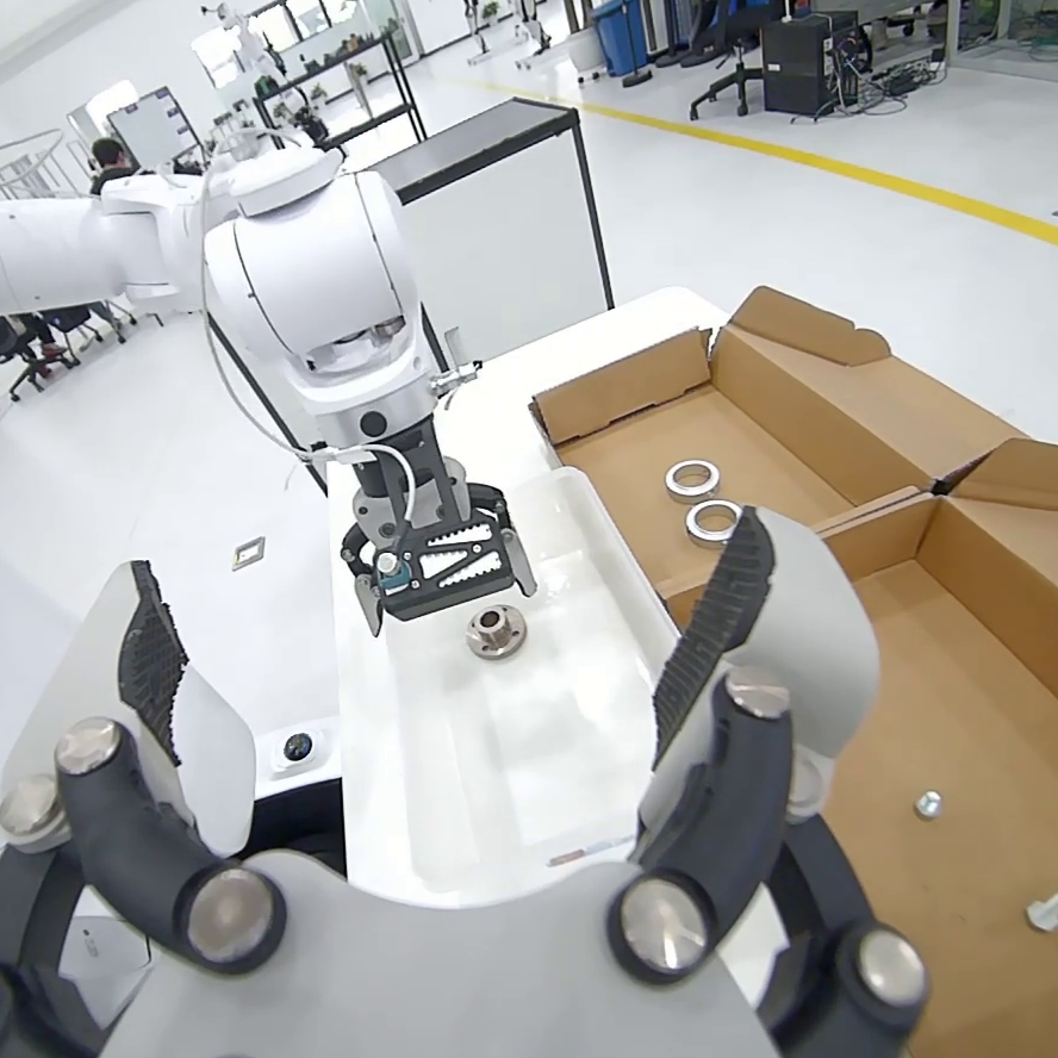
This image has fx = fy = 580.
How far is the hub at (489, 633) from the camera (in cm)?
53.2
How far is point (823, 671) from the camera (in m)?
0.076
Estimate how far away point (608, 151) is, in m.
3.571
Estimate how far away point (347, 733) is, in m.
0.516
